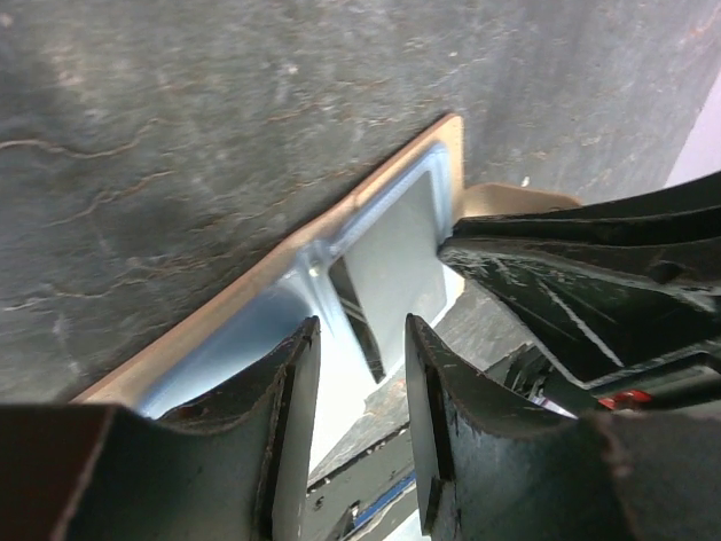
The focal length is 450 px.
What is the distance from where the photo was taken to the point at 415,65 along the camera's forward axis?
0.473ft

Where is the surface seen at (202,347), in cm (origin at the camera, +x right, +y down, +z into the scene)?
(-4.5, 2.2, 12.7)

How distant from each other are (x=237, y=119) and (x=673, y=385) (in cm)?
16.2

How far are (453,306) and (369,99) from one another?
0.141 metres

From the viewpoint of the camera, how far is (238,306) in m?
0.131

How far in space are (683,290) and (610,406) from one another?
67 mm

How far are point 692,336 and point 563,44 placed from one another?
5.84 inches

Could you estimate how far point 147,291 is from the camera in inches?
4.33

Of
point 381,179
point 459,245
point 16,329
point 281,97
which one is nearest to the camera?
point 16,329

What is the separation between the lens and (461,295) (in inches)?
9.84

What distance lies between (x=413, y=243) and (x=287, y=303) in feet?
0.198

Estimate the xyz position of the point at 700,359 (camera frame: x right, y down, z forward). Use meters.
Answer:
(0.107, 0.028, 0.138)

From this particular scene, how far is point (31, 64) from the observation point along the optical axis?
76 millimetres

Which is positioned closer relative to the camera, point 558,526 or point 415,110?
point 558,526

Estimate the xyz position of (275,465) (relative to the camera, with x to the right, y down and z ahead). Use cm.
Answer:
(-1.5, 3.5, 8.0)

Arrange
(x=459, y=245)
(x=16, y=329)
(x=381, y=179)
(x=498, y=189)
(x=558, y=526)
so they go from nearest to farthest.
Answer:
(x=558, y=526) → (x=16, y=329) → (x=381, y=179) → (x=459, y=245) → (x=498, y=189)

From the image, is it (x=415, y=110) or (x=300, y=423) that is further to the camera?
(x=415, y=110)

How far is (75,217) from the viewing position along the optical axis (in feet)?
0.299

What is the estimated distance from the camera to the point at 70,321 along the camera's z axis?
0.100m

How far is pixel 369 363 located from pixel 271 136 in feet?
0.364

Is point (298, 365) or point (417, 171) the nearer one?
point (298, 365)

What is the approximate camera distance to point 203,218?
0.113 meters

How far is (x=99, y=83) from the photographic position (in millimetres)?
84
